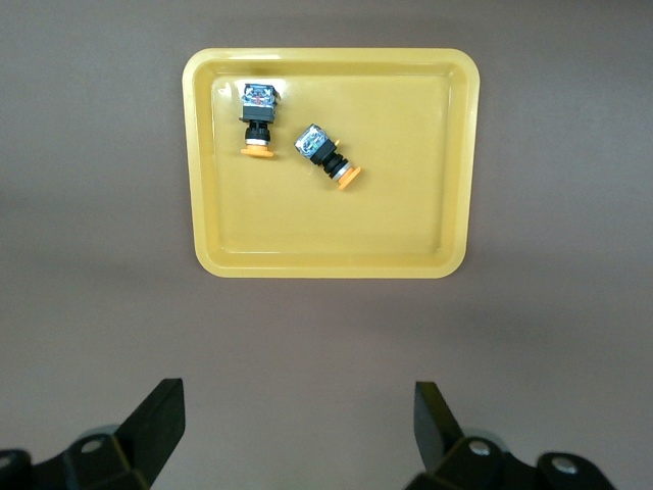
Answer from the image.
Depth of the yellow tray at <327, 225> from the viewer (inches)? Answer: 20.0 in
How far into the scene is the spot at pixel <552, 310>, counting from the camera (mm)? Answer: 528 mm
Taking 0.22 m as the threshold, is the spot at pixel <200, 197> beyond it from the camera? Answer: yes
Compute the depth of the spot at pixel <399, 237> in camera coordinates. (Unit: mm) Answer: 510 mm
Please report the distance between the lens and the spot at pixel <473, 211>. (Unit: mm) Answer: 498 mm
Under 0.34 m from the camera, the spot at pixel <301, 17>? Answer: no
